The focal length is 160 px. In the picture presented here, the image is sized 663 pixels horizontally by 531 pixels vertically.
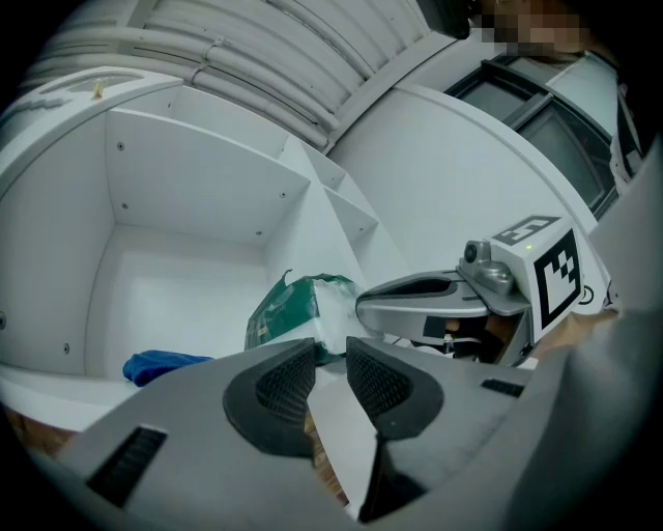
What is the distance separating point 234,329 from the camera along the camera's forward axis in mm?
267

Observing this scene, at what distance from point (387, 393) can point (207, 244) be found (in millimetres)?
414

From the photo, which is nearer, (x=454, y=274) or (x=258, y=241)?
(x=454, y=274)

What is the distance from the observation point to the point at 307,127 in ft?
2.810

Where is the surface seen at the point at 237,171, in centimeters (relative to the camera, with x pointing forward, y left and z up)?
(22.3, 16.2, 16.0)

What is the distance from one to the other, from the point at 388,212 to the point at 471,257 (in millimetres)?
827

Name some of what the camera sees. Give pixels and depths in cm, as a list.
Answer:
- pack [295, 315]: 12.4 cm

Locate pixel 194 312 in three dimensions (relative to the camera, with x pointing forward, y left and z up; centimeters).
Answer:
(22.8, 25.4, -8.9)

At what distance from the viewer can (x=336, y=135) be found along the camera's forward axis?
111.6 cm

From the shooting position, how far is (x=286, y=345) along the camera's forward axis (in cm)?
9.3

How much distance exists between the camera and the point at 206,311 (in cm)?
24.6

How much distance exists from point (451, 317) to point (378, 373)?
0.059 meters

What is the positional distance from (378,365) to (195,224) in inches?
15.74

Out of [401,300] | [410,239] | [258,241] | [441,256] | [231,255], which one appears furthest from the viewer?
[410,239]

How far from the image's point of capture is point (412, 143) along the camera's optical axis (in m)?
0.767

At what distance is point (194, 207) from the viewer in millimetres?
239

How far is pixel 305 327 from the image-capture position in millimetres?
118

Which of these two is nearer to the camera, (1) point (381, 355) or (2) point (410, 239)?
(1) point (381, 355)
